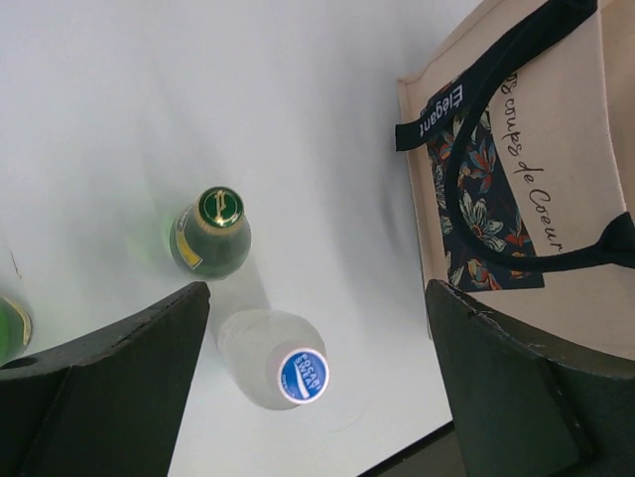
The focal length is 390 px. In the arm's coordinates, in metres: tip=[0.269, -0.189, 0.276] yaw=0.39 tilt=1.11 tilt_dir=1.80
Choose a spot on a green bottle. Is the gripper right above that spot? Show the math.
Green bottle: at (210, 234)
Where the gripper would land: (238, 309)
Error right in the picture ≈ -0.037 m
Error up in the picture ≈ 0.040 m
Picture right, in the arm's axes = (cos(yaw), sin(yaw)) = (cos(0.39), sin(0.39)) = (0.925, 0.380)
Picture up, in the arm's axes = (-sin(yaw), cos(yaw)) = (-0.380, 0.925)
Move = error right × picture right + error up × picture up = -0.037 × (0.925, 0.380) + 0.040 × (-0.380, 0.925) = (-0.049, 0.023) m
New position = tip + move = (0.269, -0.189) + (-0.049, 0.023) = (0.220, -0.166) m
Length of the move = √((-0.049)² + 0.023²) = 0.054 m
Lined up (within 0.02 m)? 0.054 ≥ 0.02, so no
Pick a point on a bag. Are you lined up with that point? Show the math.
Bag: at (517, 133)
Where the gripper would land: (238, 309)
Error right in the picture ≈ 0.200 m
Error up in the picture ≈ 0.136 m
Picture right, in the arm's axes = (cos(yaw), sin(yaw)) = (cos(0.39), sin(0.39)) = (0.925, 0.380)
Picture up, in the arm's axes = (-sin(yaw), cos(yaw)) = (-0.380, 0.925)
Move = error right × picture right + error up × picture up = 0.200 × (0.925, 0.380) + 0.136 × (-0.380, 0.925) = (0.133, 0.202) m
New position = tip + move = (0.269, -0.189) + (0.133, 0.202) = (0.402, 0.013) m
Length of the move = √(0.133² + 0.202²) = 0.242 m
Lined up (within 0.02 m)? 0.242 ≥ 0.02, so no
